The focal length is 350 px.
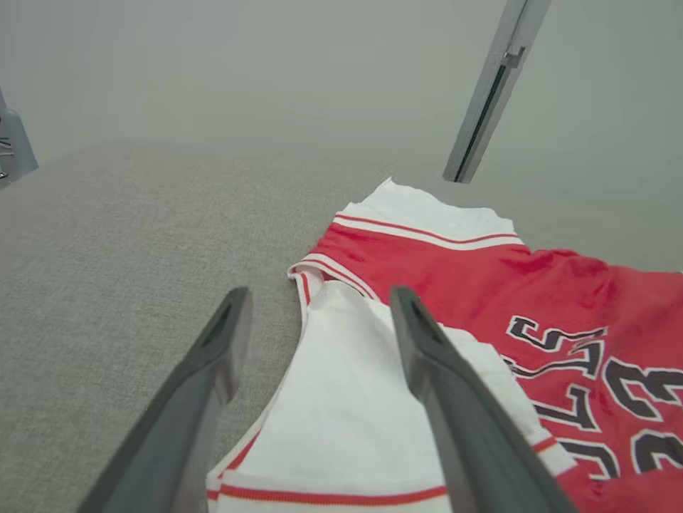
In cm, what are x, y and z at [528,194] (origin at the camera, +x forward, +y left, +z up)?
(80.8, -43.2, 14.3)

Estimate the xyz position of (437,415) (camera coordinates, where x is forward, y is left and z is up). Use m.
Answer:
(0.072, -0.020, -0.033)

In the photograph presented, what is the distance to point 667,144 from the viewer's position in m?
0.721

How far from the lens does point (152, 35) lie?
658mm

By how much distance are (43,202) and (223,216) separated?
0.527 ft

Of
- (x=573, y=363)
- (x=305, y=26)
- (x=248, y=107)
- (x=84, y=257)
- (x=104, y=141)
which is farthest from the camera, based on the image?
(x=248, y=107)

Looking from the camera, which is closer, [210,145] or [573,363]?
[573,363]

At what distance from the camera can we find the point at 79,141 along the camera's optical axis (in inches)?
30.81

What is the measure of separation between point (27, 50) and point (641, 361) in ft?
3.524

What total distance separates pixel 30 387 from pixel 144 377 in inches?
2.12

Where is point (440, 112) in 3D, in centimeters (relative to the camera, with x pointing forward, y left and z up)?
(72.2, -20.3, 29.2)

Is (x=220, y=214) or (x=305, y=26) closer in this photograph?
(x=220, y=214)

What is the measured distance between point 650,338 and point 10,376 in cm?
40.0

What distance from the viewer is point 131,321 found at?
0.651 ft

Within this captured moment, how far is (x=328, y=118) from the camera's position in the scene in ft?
2.420

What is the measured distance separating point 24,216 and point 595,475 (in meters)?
0.427

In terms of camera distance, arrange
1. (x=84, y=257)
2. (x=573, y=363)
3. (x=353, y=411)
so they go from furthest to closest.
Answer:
(x=84, y=257), (x=573, y=363), (x=353, y=411)

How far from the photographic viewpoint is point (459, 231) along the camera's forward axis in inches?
12.57

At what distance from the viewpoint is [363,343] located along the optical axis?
0.192 metres

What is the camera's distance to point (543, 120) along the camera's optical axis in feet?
2.343

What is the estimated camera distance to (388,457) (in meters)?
0.154

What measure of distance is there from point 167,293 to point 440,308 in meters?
0.180
